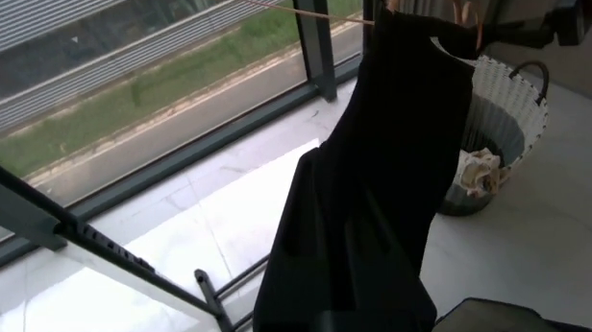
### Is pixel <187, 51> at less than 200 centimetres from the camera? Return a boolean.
true

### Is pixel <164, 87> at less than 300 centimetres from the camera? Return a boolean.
true

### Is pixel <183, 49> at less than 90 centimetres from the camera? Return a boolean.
false

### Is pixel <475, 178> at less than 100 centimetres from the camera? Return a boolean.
true

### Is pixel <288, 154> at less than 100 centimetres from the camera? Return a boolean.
false

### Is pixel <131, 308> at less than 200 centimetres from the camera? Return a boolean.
true

